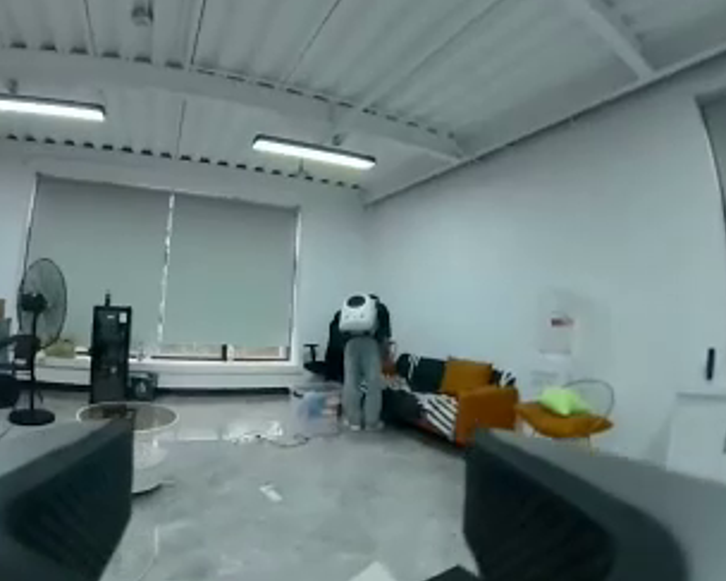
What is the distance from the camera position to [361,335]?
3.299 m

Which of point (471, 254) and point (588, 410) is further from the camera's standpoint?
point (471, 254)

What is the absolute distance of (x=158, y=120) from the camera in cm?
282.8

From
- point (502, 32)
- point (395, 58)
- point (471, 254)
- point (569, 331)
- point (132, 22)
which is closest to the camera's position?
point (132, 22)

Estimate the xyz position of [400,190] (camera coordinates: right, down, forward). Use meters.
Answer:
(0.480, -1.233, 4.416)

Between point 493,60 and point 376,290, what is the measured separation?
324.4 cm

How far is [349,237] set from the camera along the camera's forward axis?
16.619ft

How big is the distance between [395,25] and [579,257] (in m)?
2.115

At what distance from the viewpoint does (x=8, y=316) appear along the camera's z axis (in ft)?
9.234

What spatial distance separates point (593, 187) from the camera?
8.416 ft

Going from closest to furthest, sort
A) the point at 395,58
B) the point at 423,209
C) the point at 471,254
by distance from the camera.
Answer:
the point at 395,58
the point at 471,254
the point at 423,209

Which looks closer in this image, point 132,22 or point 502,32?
point 132,22

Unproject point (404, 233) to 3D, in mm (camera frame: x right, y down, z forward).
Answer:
(529, -706, 4503)

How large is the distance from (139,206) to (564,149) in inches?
175.76

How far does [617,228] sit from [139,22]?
3.447 m

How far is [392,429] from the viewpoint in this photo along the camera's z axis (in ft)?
11.277

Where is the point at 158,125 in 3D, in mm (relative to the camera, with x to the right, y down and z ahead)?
(-1957, -1617, 2932)

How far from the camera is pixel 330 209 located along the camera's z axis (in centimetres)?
492.0

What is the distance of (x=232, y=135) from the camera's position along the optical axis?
10.737ft

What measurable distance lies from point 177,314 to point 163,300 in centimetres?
24.7

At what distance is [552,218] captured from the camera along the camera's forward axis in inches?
113.04

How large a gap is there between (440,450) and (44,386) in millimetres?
4075

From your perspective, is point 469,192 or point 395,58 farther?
point 469,192
